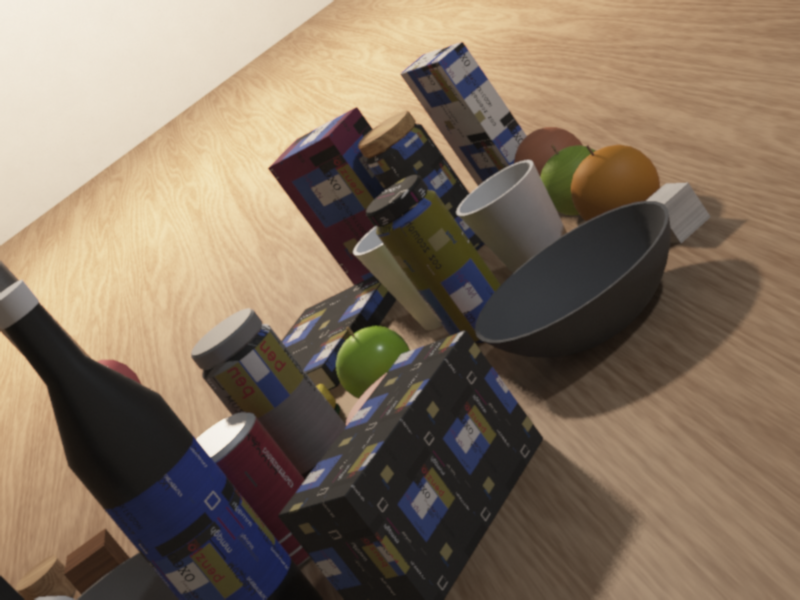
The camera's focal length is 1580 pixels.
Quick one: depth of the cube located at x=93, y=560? 1.36 m
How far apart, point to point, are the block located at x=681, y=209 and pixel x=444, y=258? 0.20 m
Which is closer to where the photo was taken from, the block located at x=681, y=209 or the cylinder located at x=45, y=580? the block
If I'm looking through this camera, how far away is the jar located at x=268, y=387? 1.23 m
